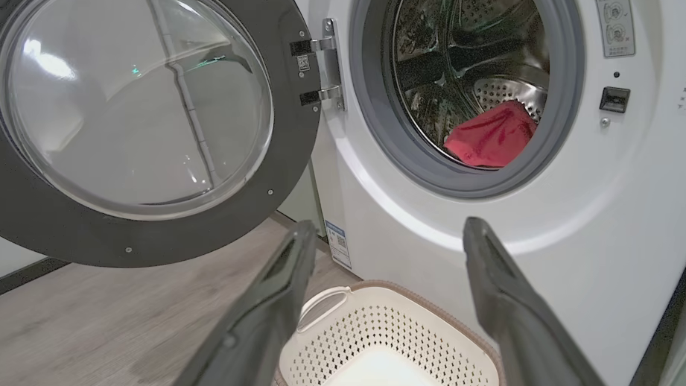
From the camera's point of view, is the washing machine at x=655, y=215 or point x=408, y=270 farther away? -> point x=408, y=270
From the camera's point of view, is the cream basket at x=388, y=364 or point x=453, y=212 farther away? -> cream basket at x=388, y=364
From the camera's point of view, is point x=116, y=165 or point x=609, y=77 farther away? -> point x=116, y=165
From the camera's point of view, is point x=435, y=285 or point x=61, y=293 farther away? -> point x=61, y=293
